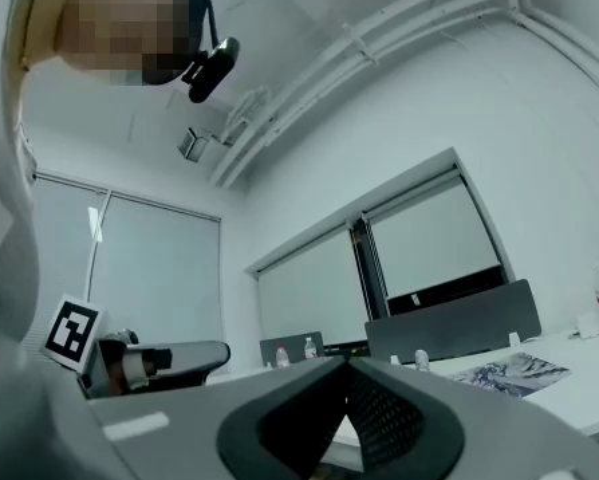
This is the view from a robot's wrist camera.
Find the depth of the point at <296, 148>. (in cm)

Looking through the camera, the point at <296, 148> is about 196.6 centimetres away.

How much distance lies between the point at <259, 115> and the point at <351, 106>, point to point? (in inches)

The estimated distance from the point at <351, 106> to the point at <259, 115> is 31.4 inches.

